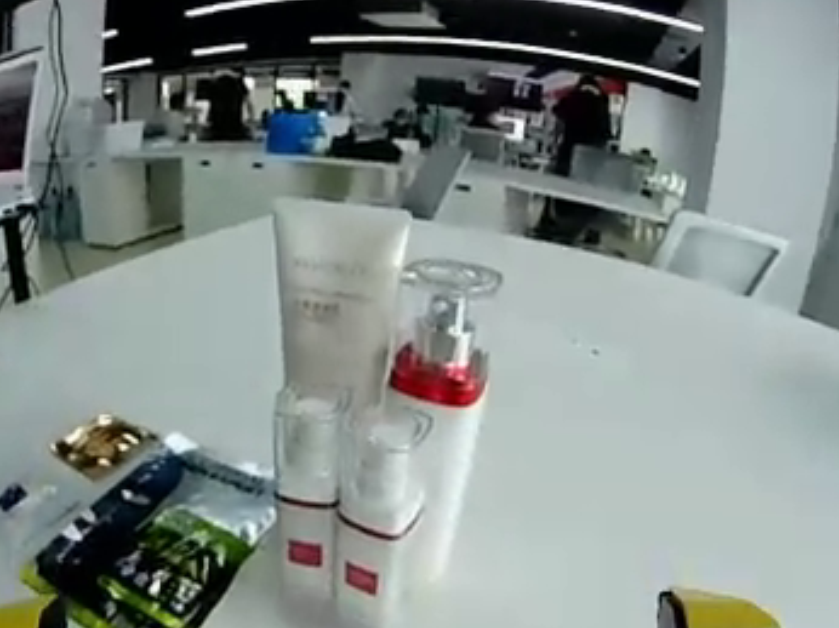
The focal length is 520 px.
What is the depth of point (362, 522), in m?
0.188
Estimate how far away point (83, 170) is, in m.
3.193
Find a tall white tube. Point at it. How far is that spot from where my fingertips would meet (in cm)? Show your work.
Where the fingertips would meet: at (403, 587), depth ≈ 12.8 cm
Tall white tube: at (338, 316), depth ≈ 21.7 cm
Ahead = object depth - fingertip depth = 21.7 - 12.8 = 8.9 cm
Right of the fingertips ≈ -2.1 cm
Down from the fingertips ≈ -8.1 cm
Distance = √(ahead² + right² + down²) = √(8.9² + (-2.1)² + (-8.1)²) = 12.2 cm
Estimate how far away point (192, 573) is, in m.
0.253
